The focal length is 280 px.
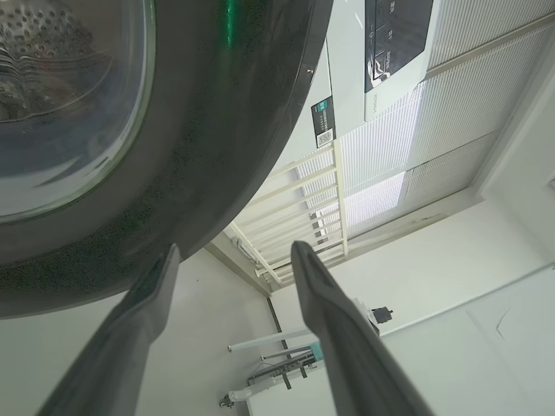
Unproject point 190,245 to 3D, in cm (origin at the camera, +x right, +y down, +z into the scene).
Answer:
(-7.1, 3.1, 22.7)

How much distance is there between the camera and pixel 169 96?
0.595 ft

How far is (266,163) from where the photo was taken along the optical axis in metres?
0.19

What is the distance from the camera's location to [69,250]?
0.23m

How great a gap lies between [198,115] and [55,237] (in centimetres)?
17.2

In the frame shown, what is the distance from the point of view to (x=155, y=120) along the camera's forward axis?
19.2cm

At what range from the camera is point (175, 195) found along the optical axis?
0.741 ft

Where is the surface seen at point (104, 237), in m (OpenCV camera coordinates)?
(-0.154, 0.027, 0.237)

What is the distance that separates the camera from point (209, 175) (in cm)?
21.3

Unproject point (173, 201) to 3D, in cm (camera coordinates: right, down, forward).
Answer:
(-8.7, -0.5, 22.8)

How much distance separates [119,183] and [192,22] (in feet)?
0.45

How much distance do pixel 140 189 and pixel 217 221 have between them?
0.07 meters

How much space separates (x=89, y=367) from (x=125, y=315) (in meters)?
0.01

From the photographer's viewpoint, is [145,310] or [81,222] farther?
[81,222]

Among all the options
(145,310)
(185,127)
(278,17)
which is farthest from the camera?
(185,127)

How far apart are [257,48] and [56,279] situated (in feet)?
0.83

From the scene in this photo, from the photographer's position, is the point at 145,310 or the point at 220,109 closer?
the point at 145,310

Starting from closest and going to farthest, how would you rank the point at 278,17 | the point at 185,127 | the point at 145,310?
the point at 145,310
the point at 278,17
the point at 185,127

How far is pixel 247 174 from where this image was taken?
0.20m

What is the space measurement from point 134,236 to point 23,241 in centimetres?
9.9

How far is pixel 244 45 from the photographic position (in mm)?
154

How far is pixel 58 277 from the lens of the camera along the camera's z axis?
0.23 m

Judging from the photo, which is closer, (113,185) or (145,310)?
(145,310)
